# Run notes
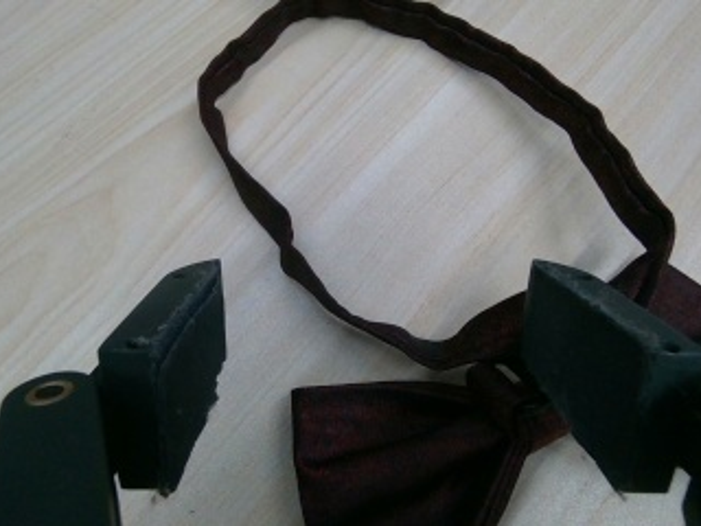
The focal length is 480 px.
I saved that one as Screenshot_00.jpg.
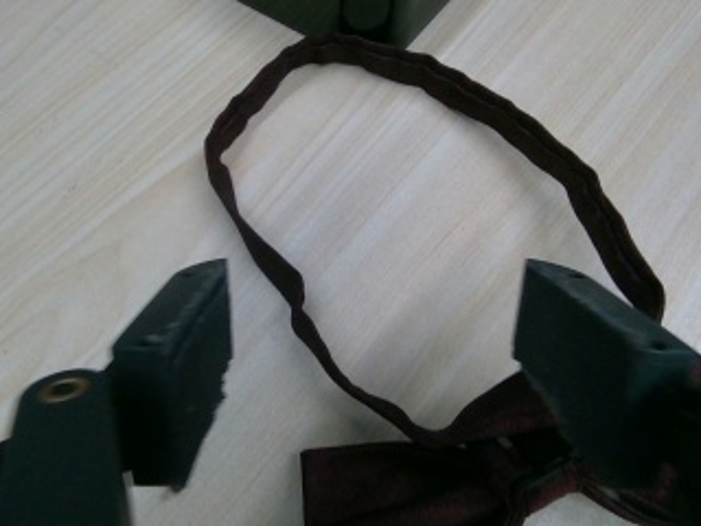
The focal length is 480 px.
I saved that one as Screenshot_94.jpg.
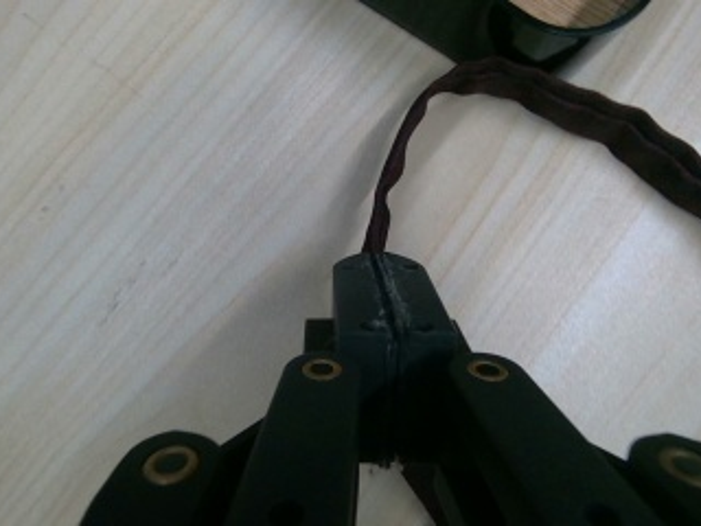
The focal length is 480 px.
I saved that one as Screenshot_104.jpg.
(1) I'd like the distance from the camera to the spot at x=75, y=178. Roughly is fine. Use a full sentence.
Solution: The estimated depth of the spot at x=75, y=178 from the camera is 13 centimetres.
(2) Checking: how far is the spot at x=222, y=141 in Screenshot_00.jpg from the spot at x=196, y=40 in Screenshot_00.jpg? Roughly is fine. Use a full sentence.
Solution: The vector from the spot at x=222, y=141 in Screenshot_00.jpg to the spot at x=196, y=40 in Screenshot_00.jpg has a length of 5 centimetres.
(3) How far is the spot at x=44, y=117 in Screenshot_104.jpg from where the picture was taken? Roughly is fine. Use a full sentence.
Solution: The distance from the camera to the spot at x=44, y=117 in Screenshot_104.jpg is 13 centimetres.
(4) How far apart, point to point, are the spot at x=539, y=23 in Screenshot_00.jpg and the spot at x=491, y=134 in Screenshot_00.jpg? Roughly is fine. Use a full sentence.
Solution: Taking depth into account, the spot at x=539, y=23 in Screenshot_00.jpg and the spot at x=491, y=134 in Screenshot_00.jpg are 6 centimetres apart.
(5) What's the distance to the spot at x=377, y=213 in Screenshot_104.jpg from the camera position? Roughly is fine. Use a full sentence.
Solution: From where the picture was taken, the spot at x=377, y=213 in Screenshot_104.jpg is about 13 centimetres away.
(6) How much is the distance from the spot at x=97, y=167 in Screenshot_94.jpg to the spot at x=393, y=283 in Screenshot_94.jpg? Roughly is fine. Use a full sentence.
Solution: Measured point to point, the spot at x=97, y=167 in Screenshot_94.jpg and the spot at x=393, y=283 in Screenshot_94.jpg are 12 centimetres apart.
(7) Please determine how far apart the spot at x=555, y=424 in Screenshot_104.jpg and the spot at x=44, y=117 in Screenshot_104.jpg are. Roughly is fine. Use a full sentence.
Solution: The distance from the spot at x=555, y=424 in Screenshot_104.jpg to the spot at x=44, y=117 in Screenshot_104.jpg is 14 centimetres.
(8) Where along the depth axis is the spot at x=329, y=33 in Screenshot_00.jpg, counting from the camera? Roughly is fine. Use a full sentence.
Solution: The distance from the camera to the spot at x=329, y=33 in Screenshot_00.jpg is 18 centimetres.
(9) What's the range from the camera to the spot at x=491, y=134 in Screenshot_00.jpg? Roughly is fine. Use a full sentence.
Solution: The distance from the camera to the spot at x=491, y=134 in Screenshot_00.jpg comes out to 16 centimetres.
